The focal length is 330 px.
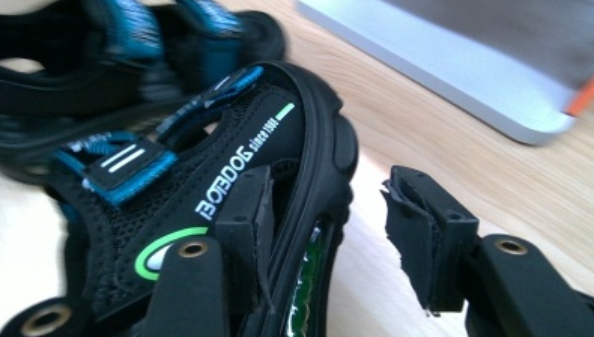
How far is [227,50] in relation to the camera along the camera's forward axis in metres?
0.192

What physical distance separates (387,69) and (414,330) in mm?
185

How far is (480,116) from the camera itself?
222 mm

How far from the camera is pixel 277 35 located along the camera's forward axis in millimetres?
223

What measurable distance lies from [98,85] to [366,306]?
17.2cm

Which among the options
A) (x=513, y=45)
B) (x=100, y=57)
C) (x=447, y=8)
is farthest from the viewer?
(x=447, y=8)

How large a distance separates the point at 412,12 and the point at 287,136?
231mm

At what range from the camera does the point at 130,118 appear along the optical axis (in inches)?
7.60

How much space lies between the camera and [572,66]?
0.241 metres

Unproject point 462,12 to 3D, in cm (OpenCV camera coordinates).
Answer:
(14.5, -13.6, 28.1)

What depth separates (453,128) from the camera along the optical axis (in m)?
0.220

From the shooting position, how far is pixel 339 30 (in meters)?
0.273

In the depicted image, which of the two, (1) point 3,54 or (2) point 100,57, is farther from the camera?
(1) point 3,54

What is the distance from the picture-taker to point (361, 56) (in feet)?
0.860

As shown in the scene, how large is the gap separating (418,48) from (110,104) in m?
0.218

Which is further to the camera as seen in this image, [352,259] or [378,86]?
[378,86]

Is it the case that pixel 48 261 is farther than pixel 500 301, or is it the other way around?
pixel 48 261

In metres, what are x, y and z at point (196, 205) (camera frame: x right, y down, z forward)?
(-0.029, 0.011, 0.096)

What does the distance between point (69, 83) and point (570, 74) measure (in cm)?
32.3

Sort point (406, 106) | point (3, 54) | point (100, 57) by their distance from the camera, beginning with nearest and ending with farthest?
point (100, 57)
point (3, 54)
point (406, 106)

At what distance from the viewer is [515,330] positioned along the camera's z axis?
0.050 m

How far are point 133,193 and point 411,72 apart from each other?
214 millimetres

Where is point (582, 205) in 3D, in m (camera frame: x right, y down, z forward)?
(0.169, 0.022, 0.188)
